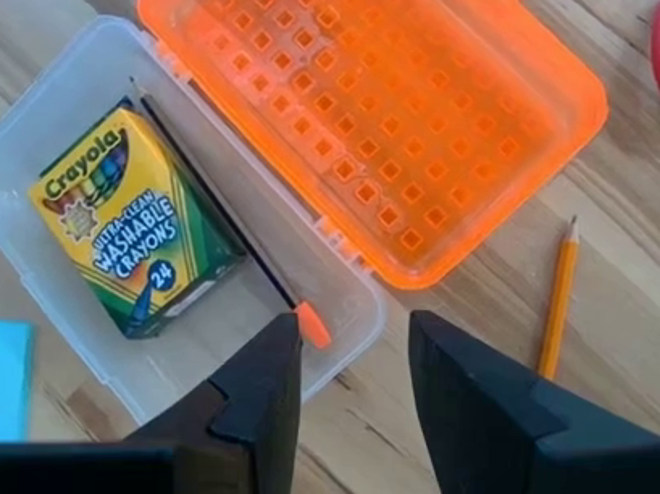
Give the along-axis distance from the fingertip plane to the pencil box seen at (29, 163).
A: 126 mm B: 192 mm
B: 192 mm
Camera view: the dark pencil seen at (255, 257) left or right of the gripper?
A: left B: right
A: left
Work out how far left or right the pencil box seen at (29, 163) is from the claw.
A: 169 mm right B: 169 mm left
B: 169 mm left
How far off is the orange pencil seen at (559, 297) from the hand's fingertips?
A: 47 mm B: 94 mm C: 370 mm D: 187 mm
D: 187 mm
In the direction the gripper is pointing, how far off is the dark pencil seen at (255, 257)?
A: 44 mm B: 161 mm C: 104 mm D: 67 mm
B: 161 mm
